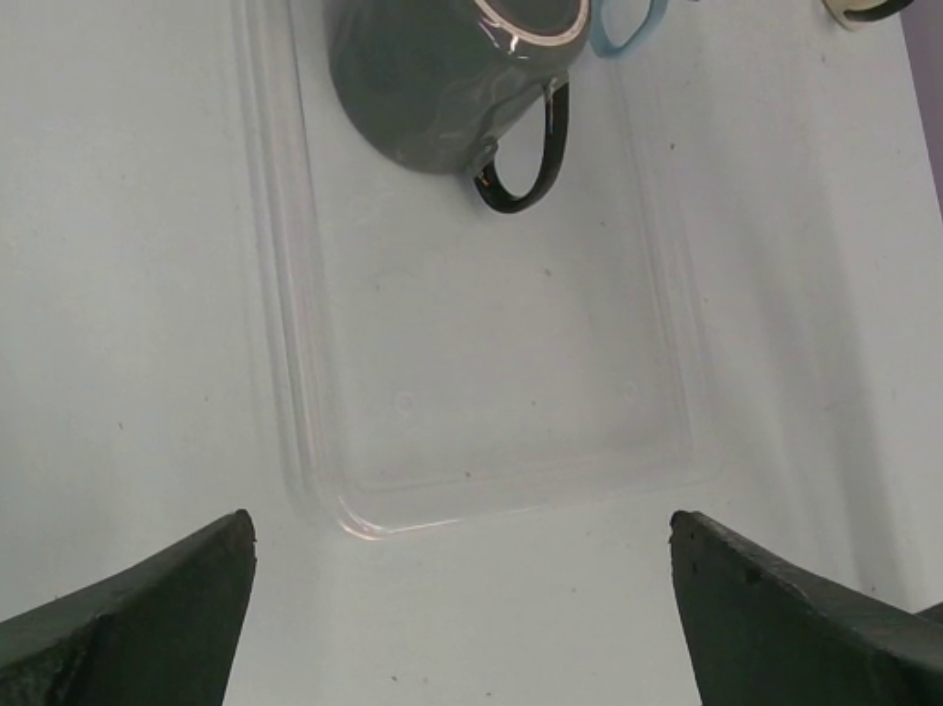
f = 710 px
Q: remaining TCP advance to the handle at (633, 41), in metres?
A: The handle at (633, 41): 0.351 m.
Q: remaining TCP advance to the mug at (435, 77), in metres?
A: The mug at (435, 77): 0.218 m.
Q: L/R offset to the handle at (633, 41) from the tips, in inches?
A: Roughly 3.9 in right.
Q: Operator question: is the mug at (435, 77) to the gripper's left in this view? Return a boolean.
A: True
